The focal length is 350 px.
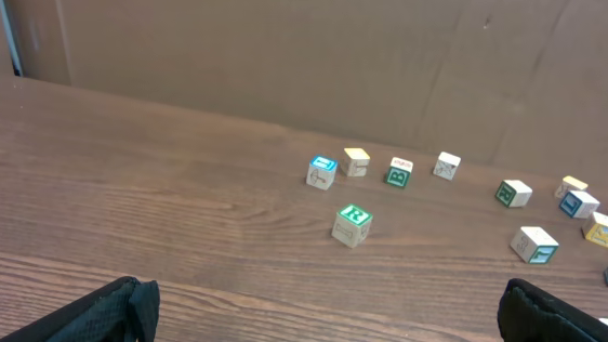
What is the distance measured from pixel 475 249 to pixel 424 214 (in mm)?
73

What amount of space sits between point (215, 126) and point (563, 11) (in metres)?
0.55

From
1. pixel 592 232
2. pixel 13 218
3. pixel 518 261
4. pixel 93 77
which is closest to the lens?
pixel 13 218

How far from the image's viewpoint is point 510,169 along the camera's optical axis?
24.23 inches

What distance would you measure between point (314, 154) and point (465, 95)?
0.27 m

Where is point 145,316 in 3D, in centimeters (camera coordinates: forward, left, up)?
(9.7, 4.4, -4.0)

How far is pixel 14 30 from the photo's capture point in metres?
0.62

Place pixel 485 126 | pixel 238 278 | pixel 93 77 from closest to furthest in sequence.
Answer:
pixel 238 278
pixel 485 126
pixel 93 77

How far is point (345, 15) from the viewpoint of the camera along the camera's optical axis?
53.2 centimetres

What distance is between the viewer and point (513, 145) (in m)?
0.60

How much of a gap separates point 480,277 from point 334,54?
1.263 feet

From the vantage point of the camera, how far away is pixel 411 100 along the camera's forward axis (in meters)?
0.58

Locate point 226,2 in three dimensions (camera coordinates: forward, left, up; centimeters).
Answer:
(54.9, 11.9, 26.1)

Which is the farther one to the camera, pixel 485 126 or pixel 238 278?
pixel 485 126

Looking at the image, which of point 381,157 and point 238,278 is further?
point 381,157

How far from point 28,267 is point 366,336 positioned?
279 millimetres

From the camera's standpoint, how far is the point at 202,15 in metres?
0.56

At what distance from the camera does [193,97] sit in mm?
637

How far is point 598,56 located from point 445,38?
0.23m

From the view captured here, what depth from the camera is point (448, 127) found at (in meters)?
0.59

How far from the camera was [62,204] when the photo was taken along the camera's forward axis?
14.14 inches

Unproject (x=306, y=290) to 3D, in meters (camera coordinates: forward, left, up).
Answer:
(0.312, -0.003, -0.107)

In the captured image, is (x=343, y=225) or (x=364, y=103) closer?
(x=343, y=225)
